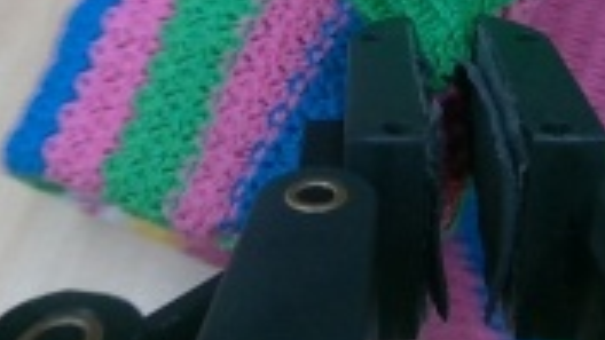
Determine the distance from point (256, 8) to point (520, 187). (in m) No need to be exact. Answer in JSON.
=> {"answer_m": 0.07}
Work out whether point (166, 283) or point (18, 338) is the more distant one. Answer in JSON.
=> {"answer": "point (166, 283)"}
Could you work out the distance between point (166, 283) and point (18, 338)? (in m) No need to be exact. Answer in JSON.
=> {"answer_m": 0.09}
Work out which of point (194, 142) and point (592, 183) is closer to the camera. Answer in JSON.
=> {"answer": "point (592, 183)"}
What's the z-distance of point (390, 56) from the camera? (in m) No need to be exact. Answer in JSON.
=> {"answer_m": 0.09}
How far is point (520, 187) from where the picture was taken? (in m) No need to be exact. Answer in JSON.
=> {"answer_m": 0.08}
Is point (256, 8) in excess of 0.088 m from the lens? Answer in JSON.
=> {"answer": true}
